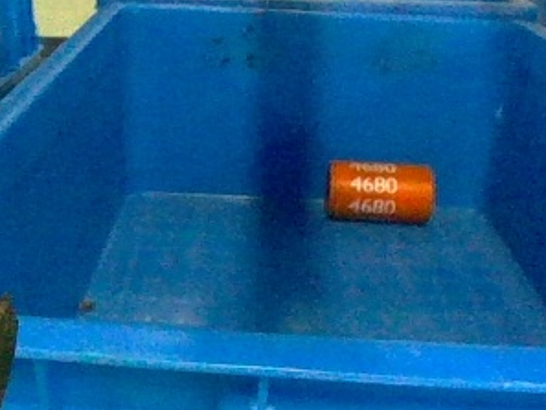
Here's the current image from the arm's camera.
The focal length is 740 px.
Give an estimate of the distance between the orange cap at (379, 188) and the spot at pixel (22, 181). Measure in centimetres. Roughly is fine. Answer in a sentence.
Between the orange cap at (379, 188) and the spot at pixel (22, 181), the distance is 31 centimetres.
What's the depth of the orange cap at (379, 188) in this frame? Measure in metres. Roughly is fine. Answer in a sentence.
The distance from the camera to the orange cap at (379, 188) is 0.57 metres.
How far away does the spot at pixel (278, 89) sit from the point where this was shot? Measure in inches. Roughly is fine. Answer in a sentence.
The depth of the spot at pixel (278, 89) is 23 inches.
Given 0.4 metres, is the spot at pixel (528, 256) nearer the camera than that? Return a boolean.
False
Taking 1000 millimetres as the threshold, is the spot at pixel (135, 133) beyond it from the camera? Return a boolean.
False
